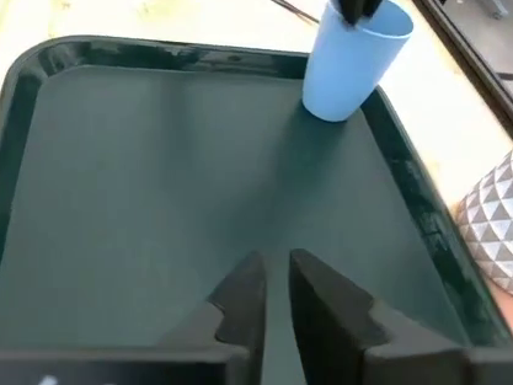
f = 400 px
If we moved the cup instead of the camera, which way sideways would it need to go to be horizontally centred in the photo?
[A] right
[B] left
B
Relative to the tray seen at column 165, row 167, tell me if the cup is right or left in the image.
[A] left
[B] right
B
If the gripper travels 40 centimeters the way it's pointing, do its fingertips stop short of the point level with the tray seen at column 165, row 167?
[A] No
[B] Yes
A
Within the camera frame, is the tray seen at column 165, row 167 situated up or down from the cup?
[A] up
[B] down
B
